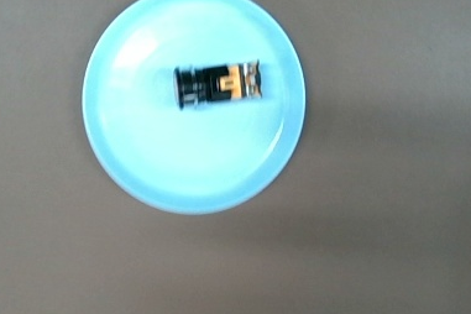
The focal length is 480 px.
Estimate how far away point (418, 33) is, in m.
0.40
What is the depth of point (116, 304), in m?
0.47
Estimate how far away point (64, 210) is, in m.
0.45
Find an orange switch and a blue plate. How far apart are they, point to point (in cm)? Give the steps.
Orange switch: at (219, 85), depth ≈ 37.5 cm
Blue plate: at (184, 166), depth ≈ 42.8 cm
Gap across the image ≈ 6.5 cm
Depth gap = 42.8 - 37.5 = 5.3 cm
Straight-line distance = sqrt(gap across the image^2 + depth gap^2) = sqrt(6.5^2 + 5.3^2) = 8.4 cm
